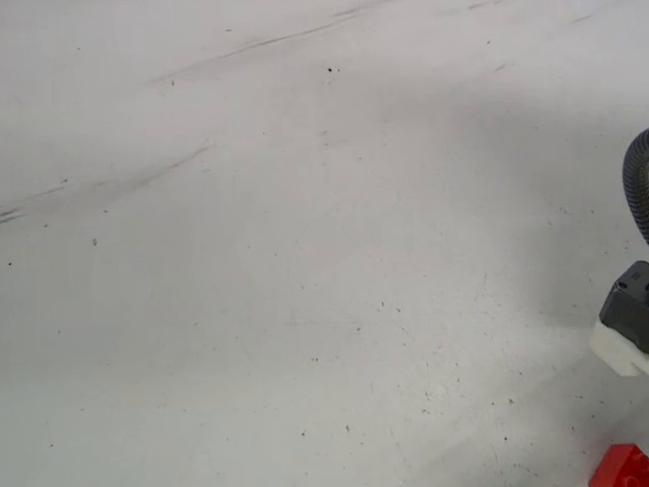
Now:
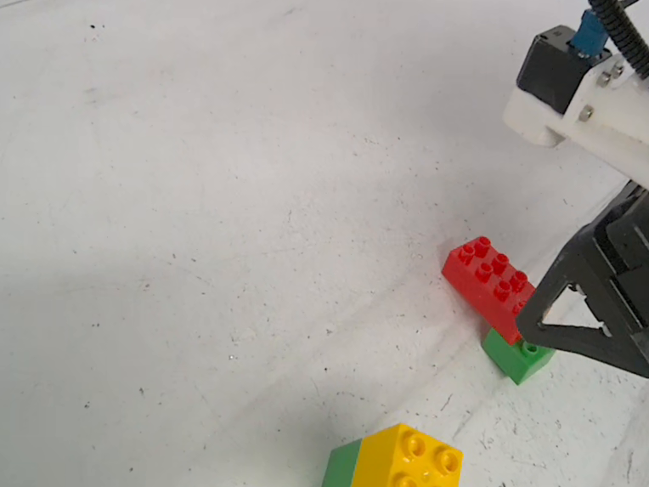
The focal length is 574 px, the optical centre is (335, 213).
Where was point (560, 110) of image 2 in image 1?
moved
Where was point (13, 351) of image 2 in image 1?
[248, 372]
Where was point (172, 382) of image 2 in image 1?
[373, 426]
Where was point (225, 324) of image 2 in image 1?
[421, 378]
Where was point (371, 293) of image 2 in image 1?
[554, 370]
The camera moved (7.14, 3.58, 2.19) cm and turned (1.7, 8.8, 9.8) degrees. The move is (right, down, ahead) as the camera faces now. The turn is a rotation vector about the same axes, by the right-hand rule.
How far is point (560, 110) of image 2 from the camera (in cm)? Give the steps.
Same point in image 1: it moved, so can't triangulate
Estimated depth ~ 26.4 cm
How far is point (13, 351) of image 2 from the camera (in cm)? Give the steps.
Same point in image 1: (248, 372)
Lens distortion: small, but non-square pixels can throw off triangulation
Estimated depth ~ 25.5 cm
